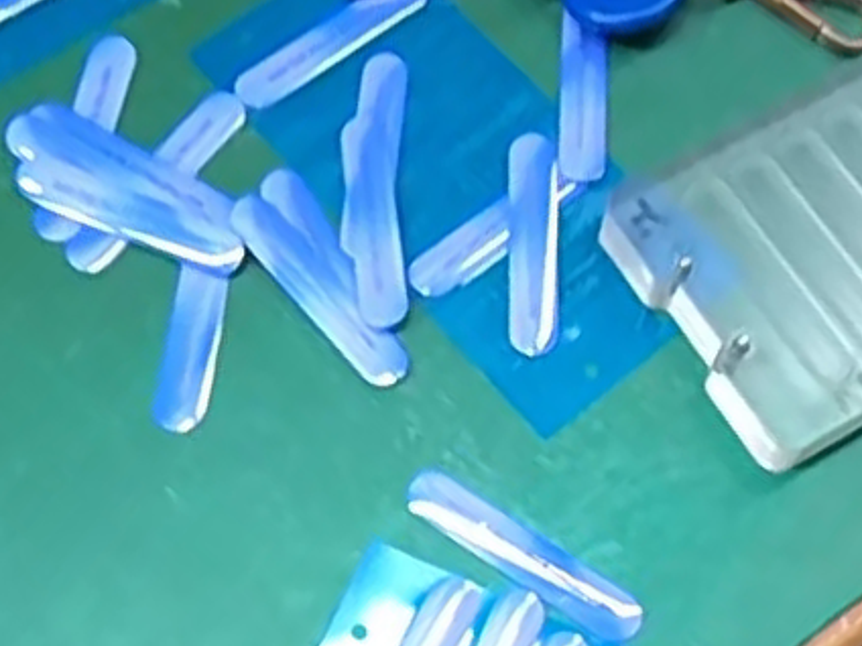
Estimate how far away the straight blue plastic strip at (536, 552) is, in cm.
23.6
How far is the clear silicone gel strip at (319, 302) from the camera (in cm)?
24.8
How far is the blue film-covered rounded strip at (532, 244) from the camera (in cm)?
25.5
